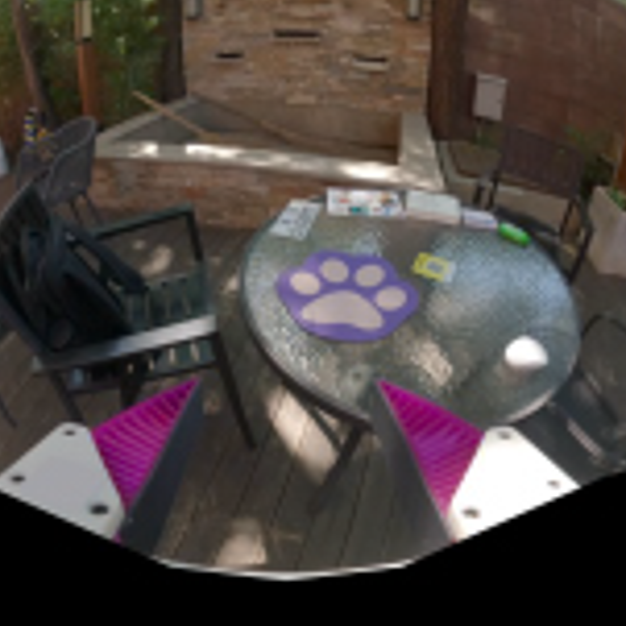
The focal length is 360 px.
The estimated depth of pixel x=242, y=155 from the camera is 1.94 m.
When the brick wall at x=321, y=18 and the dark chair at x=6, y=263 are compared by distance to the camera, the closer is the dark chair.
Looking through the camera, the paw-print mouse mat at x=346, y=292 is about 0.70 m away.
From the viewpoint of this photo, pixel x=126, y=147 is 2.10 m away.
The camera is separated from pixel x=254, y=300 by 0.68 m.
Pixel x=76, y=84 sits 2.73 m from the camera.
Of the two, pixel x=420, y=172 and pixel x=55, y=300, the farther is pixel x=420, y=172.
